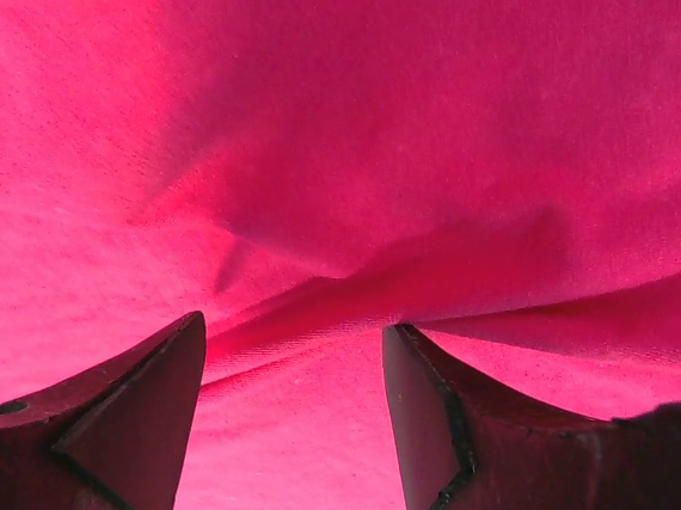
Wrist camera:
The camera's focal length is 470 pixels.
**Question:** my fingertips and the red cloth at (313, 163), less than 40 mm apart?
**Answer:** No

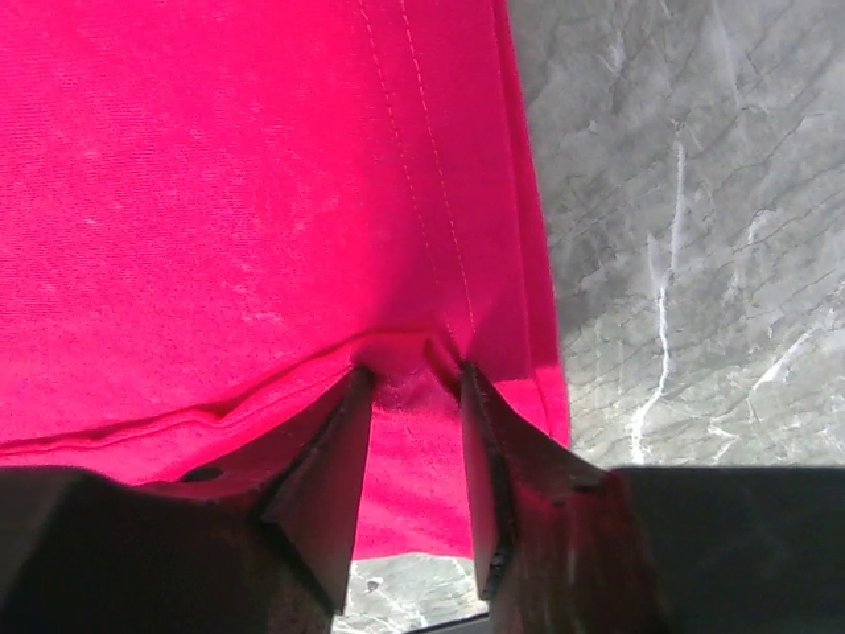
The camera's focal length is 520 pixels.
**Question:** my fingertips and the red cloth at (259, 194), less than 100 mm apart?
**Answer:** Yes

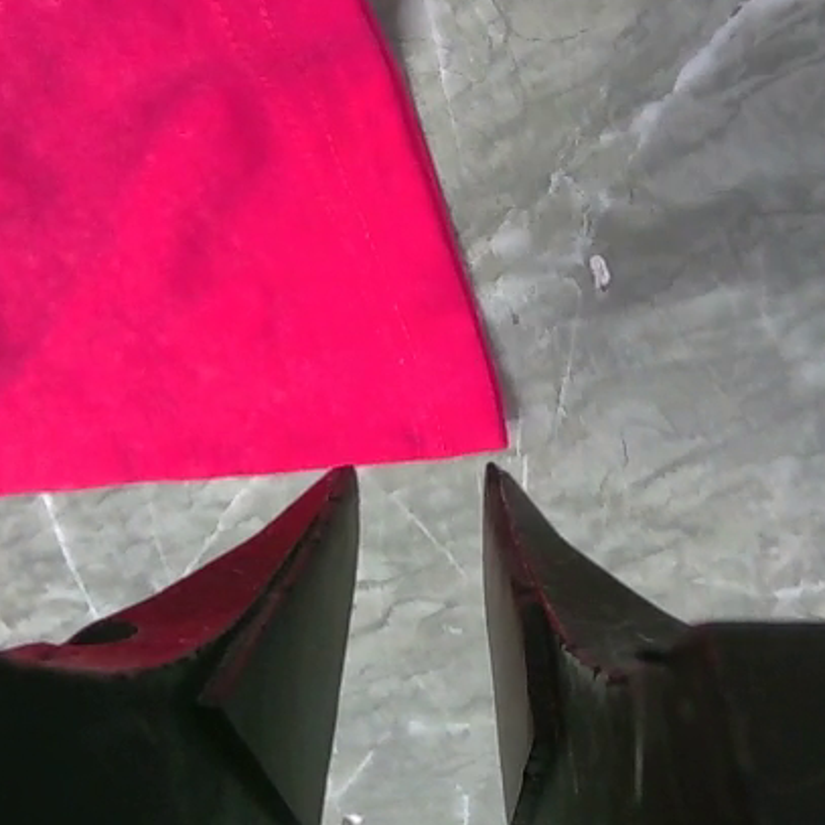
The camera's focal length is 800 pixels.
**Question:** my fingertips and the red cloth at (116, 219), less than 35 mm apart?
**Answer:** No

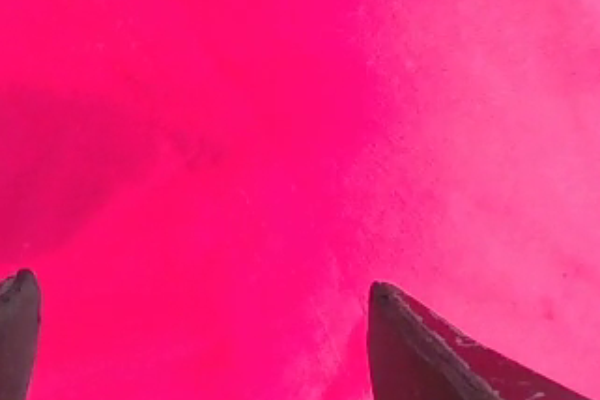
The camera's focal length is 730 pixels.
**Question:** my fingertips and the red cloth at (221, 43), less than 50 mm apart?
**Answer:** No

